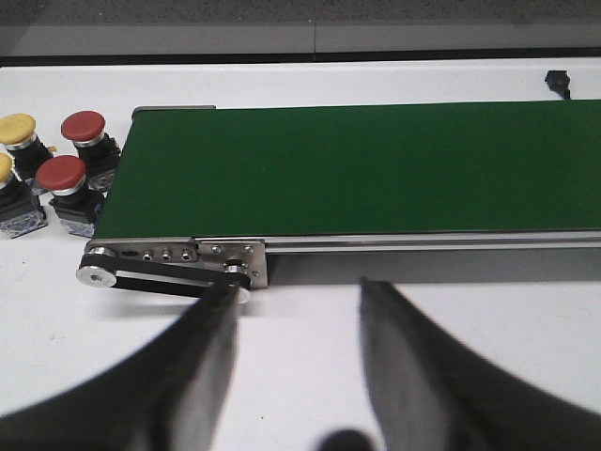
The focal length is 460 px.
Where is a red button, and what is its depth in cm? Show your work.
Pixel: (82, 126)
Edges: (61, 126), (103, 126)
Apparent size = 103 − 61 = 42 px
True size ≈ 3.6 cm
Depth = focal length × true size ÷ apparent size = 460 × 3.6 ÷ 42 = 39.4 cm
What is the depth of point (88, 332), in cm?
37.0
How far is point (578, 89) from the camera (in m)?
0.553
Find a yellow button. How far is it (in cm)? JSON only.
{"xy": [17, 127], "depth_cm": 41.6}
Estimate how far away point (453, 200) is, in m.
0.362
